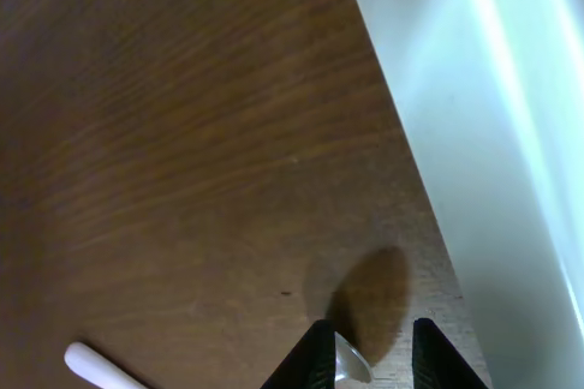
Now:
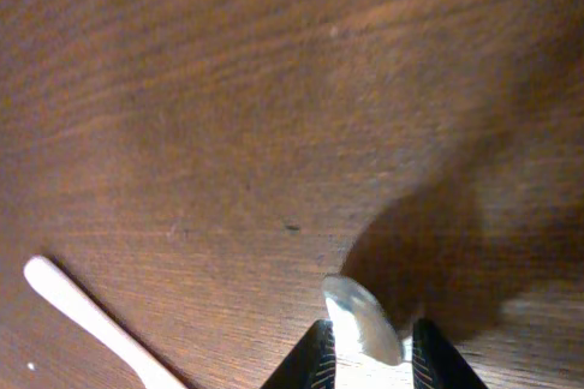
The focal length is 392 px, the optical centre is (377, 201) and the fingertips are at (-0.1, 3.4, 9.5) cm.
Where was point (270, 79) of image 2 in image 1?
[256, 193]
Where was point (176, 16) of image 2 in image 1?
[181, 153]
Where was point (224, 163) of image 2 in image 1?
[229, 253]
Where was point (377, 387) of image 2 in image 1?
out of view
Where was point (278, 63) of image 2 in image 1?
[260, 181]
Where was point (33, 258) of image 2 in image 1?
[70, 346]
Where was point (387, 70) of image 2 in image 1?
[333, 183]
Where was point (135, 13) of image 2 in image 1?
[149, 151]
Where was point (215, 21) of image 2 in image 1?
[211, 155]
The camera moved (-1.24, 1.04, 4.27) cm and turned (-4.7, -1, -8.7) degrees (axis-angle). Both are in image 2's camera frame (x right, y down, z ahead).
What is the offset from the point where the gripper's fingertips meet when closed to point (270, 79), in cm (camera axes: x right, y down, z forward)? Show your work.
In image 1: (256, 193)
Lens distortion: small
Corrected for the turn = (256, 193) rotated by (4.7, 1, 8.7) degrees = (268, 143)
Disparity in y = 143 - 79 = 64 px
Pixels from centre = 143 - 201 = -58 px
Depth = (focal length * move down - pixels from centre * move ahead) / disparity = (392 * 1.04 - (-58) * 4.27) / 64 = (407.68 - (-247.66)) / 64 = 655.34 / 64 = 10.2 cm
Right of the camera = (x - centre x) * depth / focal length = (270 - 377) * 10.2 / 392 = -2.8 cm
Down from the camera = (y - centre y) * depth / focal length = (79 - 201) * 10.2 / 392 = -3.2 cm
Offset = (right, down, depth) - fingertips = (-2.8, -3.2, 10.2) - (-0.1, 3.4, 9.5) = (-2.7, -6.6, 0.7) cm
If I closed now, would that point be between the fingertips? no
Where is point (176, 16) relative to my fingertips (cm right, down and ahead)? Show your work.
In image 1: (181, 153)
Lens distortion: small
Corrected for the turn = (181, 153) rotated by (4.7, 1, 8.7) degrees = (198, 92)
Disparity in y = 92 - 16 = 76 px
Pixels from centre = 92 - 201 = -109 px
Depth = (focal length * move down - pixels from centre * move ahead) / disparity = (392 * 1.04 - (-109) * 4.27) / 76 = (407.68 - (-465.43)) / 76 = 873.11 / 76 = 11.5 cm
Right of the camera = (x - centre x) * depth / focal length = (176 - 377) * 11.5 / 392 = -5.9 cm
Down from the camera = (y - centre y) * depth / focal length = (16 - 201) * 11.5 / 392 = -5.4 cm
Offset = (right, down, depth) - fingertips = (-5.9, -5.4, 11.5) - (-0.1, 3.4, 9.5) = (-5.8, -8.8, 2.0) cm
If I closed now, would that point be between the fingertips? no
